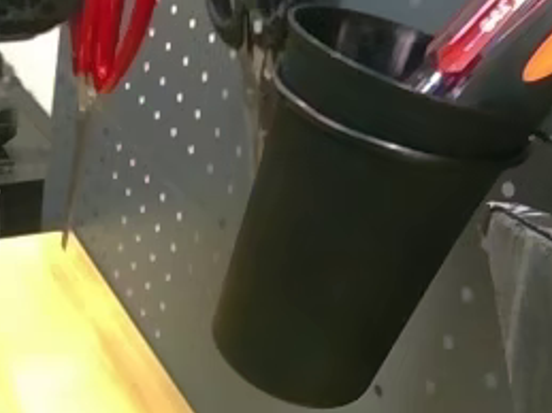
please estimate depth for pixel (96, 245)
Answer:
~655 millimeters
I'm trying to tell which is farther from the camera, pixel (410, 360) or pixel (480, 3).
Answer:
pixel (410, 360)
Distance of pixel (177, 173) relative to pixel (35, 3)?
Answer:
~204 millimeters
Going by depth from the camera, is pixel (177, 173) the nearer one relative to pixel (254, 81)? Write 1 for yes and 0 for no.
Answer:
0
